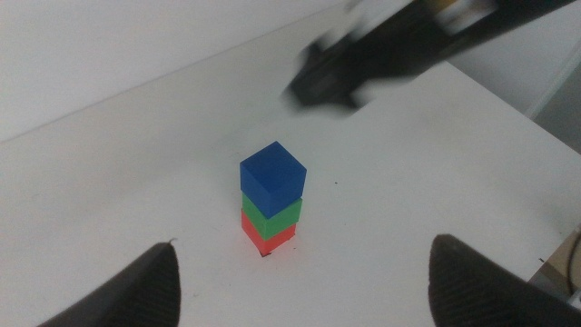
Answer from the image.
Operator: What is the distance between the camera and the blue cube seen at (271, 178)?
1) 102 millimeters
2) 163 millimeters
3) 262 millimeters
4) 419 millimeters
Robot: 4
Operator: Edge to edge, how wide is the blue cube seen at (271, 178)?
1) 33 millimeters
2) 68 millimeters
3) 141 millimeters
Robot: 2
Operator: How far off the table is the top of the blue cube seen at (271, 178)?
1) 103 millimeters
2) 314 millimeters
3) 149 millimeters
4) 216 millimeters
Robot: 3
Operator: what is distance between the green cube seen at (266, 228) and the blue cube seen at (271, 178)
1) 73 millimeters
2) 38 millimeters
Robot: 1
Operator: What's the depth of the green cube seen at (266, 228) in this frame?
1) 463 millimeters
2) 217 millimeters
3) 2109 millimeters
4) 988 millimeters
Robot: 1
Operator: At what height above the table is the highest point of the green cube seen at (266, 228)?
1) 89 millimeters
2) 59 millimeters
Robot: 1
